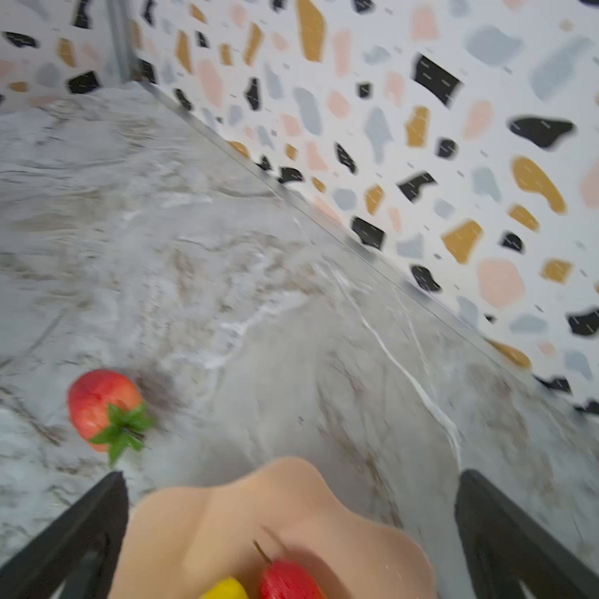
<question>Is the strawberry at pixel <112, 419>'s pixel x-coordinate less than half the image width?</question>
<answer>yes</answer>
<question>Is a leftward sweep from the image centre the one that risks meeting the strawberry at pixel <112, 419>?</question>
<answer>yes</answer>
